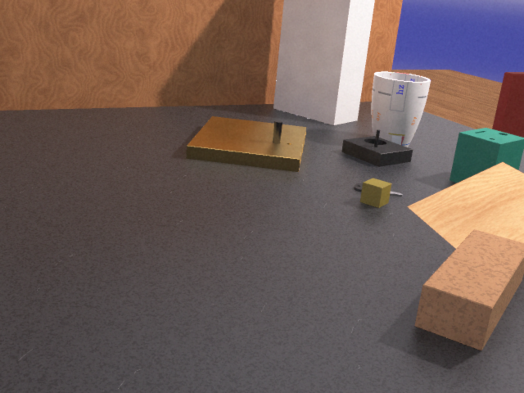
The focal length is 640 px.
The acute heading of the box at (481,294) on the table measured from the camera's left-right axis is 58 deg.
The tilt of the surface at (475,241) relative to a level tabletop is 0 deg.
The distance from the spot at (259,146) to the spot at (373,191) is 19.7 cm.
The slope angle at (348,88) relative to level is 90 deg.
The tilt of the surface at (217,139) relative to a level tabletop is 0 deg.
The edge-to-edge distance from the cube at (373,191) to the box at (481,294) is 14.5 cm.
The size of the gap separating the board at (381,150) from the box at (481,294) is 29.7 cm.
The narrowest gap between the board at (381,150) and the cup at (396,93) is 1.7 cm.
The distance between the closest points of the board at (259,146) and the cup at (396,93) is 10.3 cm.
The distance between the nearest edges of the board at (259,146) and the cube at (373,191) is 11.0 cm.
